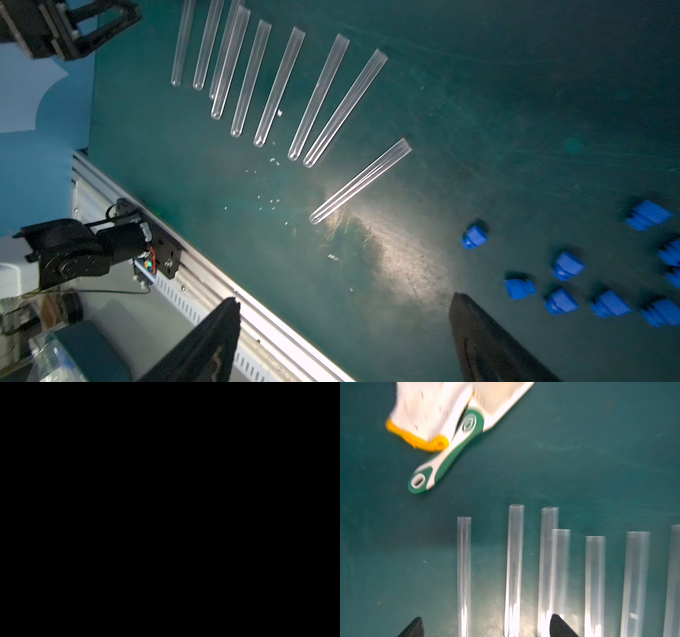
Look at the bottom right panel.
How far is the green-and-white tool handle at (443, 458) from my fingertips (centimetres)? 13.8 cm
